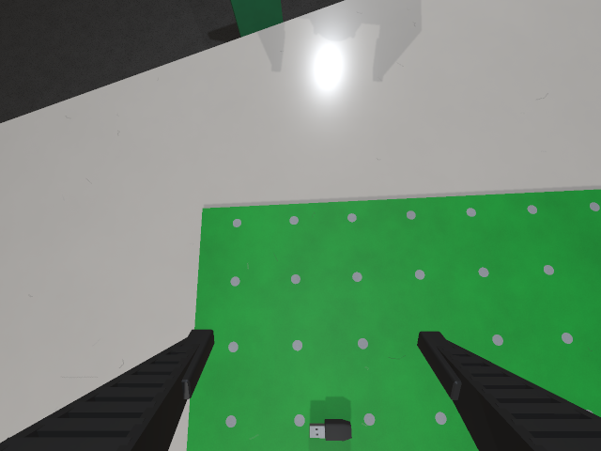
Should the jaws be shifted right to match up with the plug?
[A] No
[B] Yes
B

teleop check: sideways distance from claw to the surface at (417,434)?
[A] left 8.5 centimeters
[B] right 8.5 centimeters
B

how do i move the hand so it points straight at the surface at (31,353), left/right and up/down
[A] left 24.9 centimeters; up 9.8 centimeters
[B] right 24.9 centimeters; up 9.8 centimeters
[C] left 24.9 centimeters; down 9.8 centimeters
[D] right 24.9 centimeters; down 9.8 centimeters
C

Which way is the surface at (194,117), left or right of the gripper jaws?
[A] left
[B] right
A

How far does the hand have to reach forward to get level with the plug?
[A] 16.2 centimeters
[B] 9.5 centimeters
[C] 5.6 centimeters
C

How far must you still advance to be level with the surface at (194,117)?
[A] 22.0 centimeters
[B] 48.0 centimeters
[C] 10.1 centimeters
A

